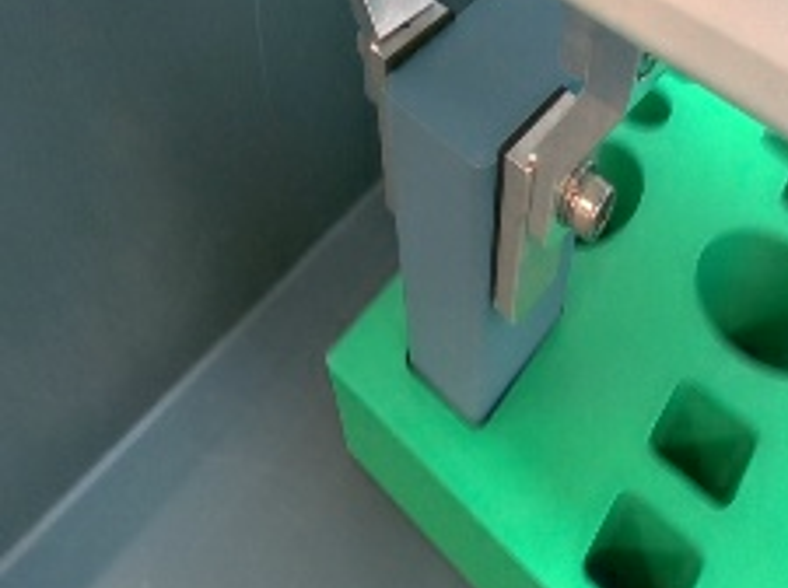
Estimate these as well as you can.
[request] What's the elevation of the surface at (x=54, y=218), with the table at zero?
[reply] Its height is 6.9 cm.
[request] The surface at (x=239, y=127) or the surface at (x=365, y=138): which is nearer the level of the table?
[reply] It's the surface at (x=365, y=138).
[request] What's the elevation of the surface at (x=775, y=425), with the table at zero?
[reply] It's 4.9 cm up.
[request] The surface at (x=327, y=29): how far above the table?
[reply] It's 6.6 cm up.
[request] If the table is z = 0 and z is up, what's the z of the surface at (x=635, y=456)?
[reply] Its height is 4.8 cm.
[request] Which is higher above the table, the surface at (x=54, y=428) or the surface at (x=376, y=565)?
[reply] It's the surface at (x=54, y=428).
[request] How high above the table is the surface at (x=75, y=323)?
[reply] It's 4.3 cm up.
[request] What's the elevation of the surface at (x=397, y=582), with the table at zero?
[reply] It's 0.0 cm up.
